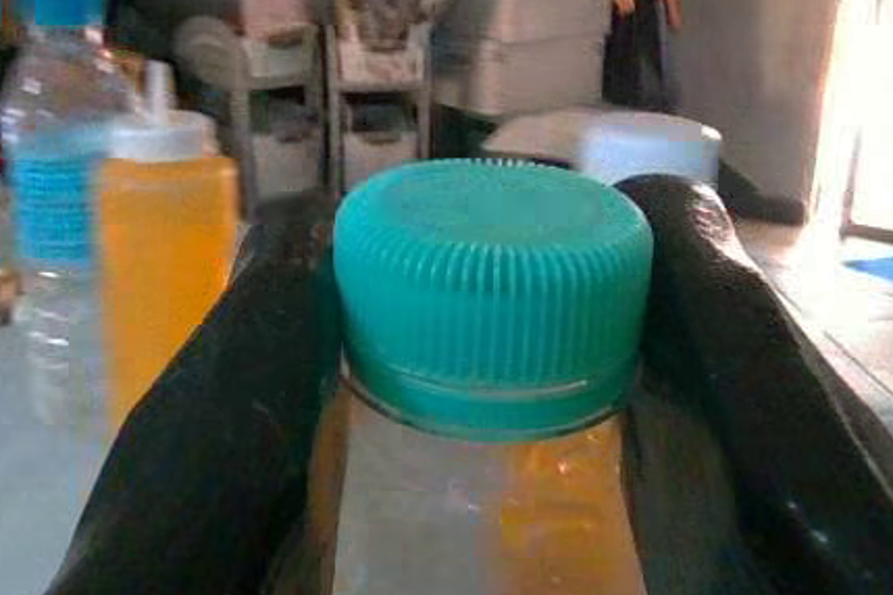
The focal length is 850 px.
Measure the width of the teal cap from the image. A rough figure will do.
0.03 meters
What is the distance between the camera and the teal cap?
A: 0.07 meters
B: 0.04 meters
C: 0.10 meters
A
